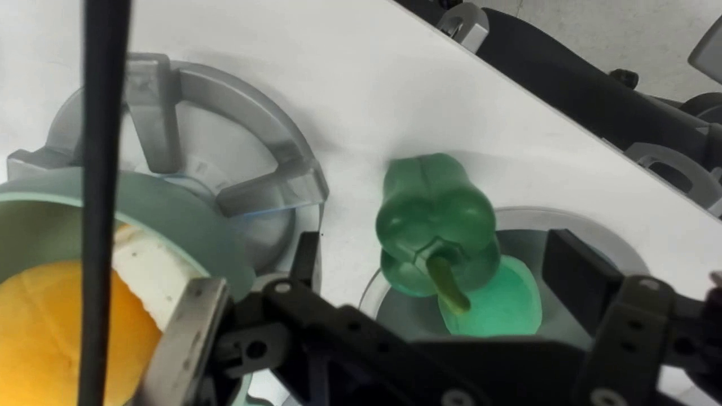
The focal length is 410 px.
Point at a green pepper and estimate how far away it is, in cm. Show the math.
Pixel: (435, 220)
Edges: (381, 242), (495, 227)
Apparent span = sqrt((495 - 381)^2 + (242 - 227)^2) = 115 px
True span ≈ 4.1 cm
Distance from the camera = focal length * true span / apparent span = 410 * 4.1 / 115 = 14.6 cm
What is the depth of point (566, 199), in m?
0.197
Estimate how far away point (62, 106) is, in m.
0.177
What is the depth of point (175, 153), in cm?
17.4
